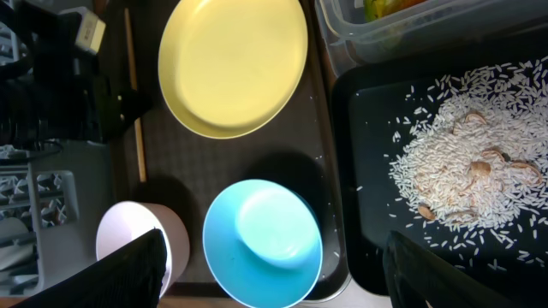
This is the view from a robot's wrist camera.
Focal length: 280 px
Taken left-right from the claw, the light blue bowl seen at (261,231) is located 12 mm to the left.
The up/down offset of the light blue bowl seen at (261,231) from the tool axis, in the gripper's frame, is 128 mm down.
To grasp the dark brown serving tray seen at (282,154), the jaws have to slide right.
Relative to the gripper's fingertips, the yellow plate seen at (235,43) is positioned 43 mm to the left, 54 mm up and 264 mm forward.
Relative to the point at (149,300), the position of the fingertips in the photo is higher.
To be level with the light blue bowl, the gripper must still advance 163 mm.
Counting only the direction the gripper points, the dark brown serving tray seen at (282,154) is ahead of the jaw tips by 195 mm.
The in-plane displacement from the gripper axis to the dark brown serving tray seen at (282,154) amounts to 11 mm to the right and 52 mm down.
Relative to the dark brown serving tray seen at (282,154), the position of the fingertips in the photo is lower.
